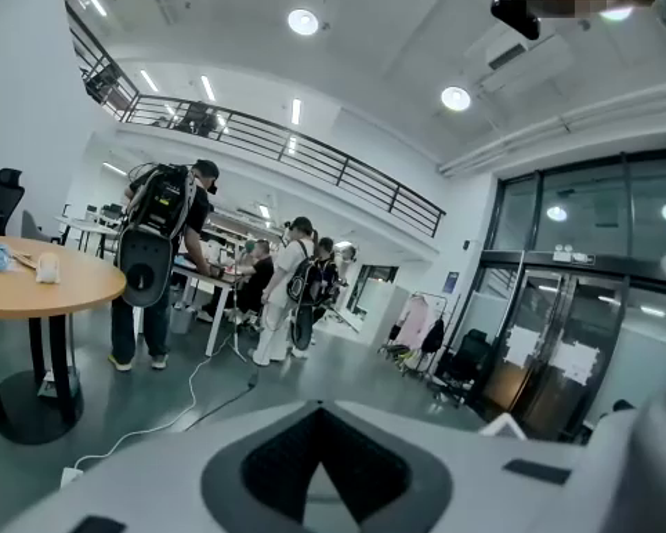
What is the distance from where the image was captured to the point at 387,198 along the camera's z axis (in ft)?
13.796

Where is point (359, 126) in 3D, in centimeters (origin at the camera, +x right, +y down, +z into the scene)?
(56.1, -289.2, 397.6)

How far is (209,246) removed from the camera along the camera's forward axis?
1.980 meters

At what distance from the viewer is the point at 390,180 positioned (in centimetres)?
401.3

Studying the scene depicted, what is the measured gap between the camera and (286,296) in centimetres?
175.1

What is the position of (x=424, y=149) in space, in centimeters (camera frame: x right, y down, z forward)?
(200.1, -260.5, 421.8)

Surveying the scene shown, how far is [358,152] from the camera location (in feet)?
13.048

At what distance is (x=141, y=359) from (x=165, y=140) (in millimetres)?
3748

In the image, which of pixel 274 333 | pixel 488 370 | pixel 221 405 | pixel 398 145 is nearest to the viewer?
pixel 221 405

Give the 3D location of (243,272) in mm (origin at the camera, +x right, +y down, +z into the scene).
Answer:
(-998, 53, 2227)

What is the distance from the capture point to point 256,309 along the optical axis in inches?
97.55

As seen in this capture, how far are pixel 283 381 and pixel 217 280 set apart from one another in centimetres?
106.9

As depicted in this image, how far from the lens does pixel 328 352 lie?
2908 mm

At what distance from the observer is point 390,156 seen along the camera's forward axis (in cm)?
413.2

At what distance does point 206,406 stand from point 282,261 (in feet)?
4.071

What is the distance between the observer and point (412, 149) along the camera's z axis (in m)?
4.257

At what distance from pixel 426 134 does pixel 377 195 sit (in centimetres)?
165.2

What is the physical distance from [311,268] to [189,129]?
12.262ft

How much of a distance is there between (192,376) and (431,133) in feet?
17.291

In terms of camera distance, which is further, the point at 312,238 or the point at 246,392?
the point at 312,238

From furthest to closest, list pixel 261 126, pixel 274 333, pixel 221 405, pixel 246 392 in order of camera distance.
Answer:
1. pixel 261 126
2. pixel 274 333
3. pixel 246 392
4. pixel 221 405
